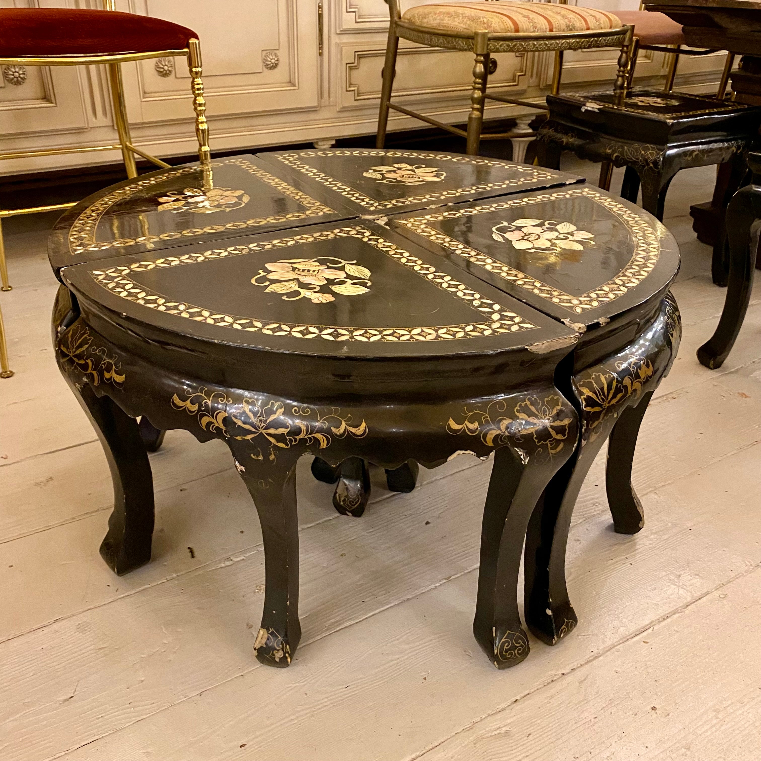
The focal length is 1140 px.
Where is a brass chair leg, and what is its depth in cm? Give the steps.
Location: (387, 84)
Endpoints: (380, 147), (392, 21)
Apparent size = sqrt((392 - 380)^2 + (147 - 21)^2) = 127 px
Real size: about 30.1 cm
Distance from the camera = focal length * real size / apparent size = 1140 * 30.1 / 127 = 270.2 cm
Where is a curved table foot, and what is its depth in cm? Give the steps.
Location: (507, 552)
Endpoints: (494, 663), (571, 412)
Apparent size = sqrt((571 - 494)^2 + (663 - 412)^2) = 263 px
Real size: about 28.6 cm
Distance from the camera = focal length * real size / apparent size = 1140 * 28.6 / 263 = 124.0 cm
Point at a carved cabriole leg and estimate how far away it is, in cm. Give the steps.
Location: (565, 488)
Endpoints: (531, 629), (668, 294)
Apparent size = sqrt((668 - 531)^2 + (629 - 294)^2) = 362 px
Real size: about 40.7 cm
Distance from the camera = focal length * real size / apparent size = 1140 * 40.7 / 362 = 128.2 cm
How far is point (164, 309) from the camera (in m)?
1.165
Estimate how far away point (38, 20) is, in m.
1.914
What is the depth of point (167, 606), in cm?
140.5
